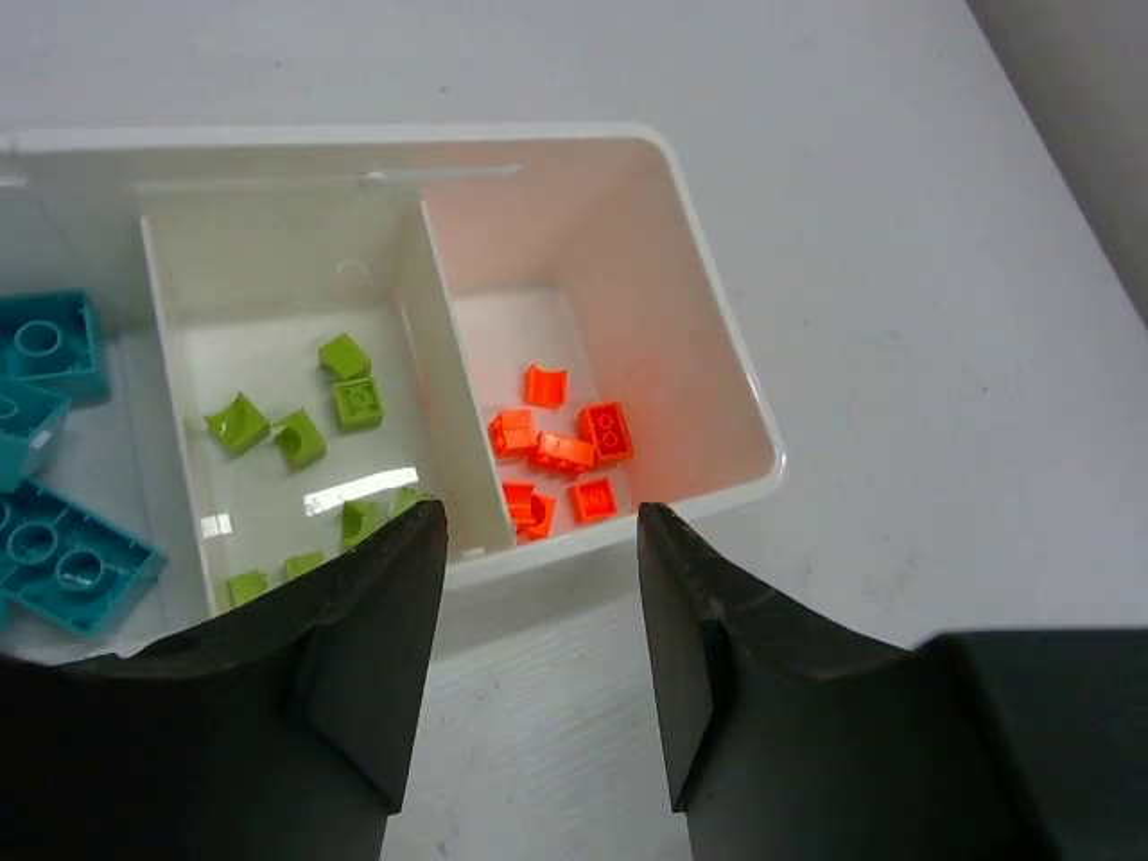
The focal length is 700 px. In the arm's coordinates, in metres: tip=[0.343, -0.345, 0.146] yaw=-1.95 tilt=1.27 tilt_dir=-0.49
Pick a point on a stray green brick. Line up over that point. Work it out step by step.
Stray green brick: at (341, 354)
Going straight down, the gripper lands at: (502, 558)
Offset right in the image ≈ -0.050 m
Offset up in the image ≈ 0.088 m
Image right, in the arm's axes = (cos(yaw), sin(yaw)) = (cos(-1.95), sin(-1.95)) = (-0.370, -0.929)
Image up, in the arm's axes = (-sin(yaw), cos(yaw)) = (0.929, -0.370)
Move = offset right × image right + offset up × image up = -0.050 × (-0.370, -0.929) + 0.088 × (0.929, -0.370) = (0.100, 0.014) m
Goal = tip + move = (0.343, -0.345) + (0.100, 0.014) = (0.443, -0.331) m
Distance to move = √(0.100² + 0.014²) = 0.101 m
Lined up before the move (within 0.02 m)? 0.101 ≥ 0.02, so no
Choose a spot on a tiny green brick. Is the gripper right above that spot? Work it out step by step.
Tiny green brick: at (356, 395)
Going straight down, the gripper lands at: (502, 558)
Offset right in the image ≈ -0.044 m
Offset up in the image ≈ 0.074 m
Image right, in the arm's axes = (cos(yaw), sin(yaw)) = (cos(-1.95), sin(-1.95)) = (-0.370, -0.929)
Image up, in the arm's axes = (-sin(yaw), cos(yaw)) = (0.929, -0.370)
Move = offset right × image right + offset up × image up = -0.044 × (-0.370, -0.929) + 0.074 × (0.929, -0.370) = (0.085, 0.013) m
Goal = tip + move = (0.343, -0.345) + (0.085, 0.013) = (0.428, -0.332) m
Distance to move = √(0.085² + 0.013²) = 0.086 m
Lined up (within 0.02 m)? 0.086 ≥ 0.02, so no
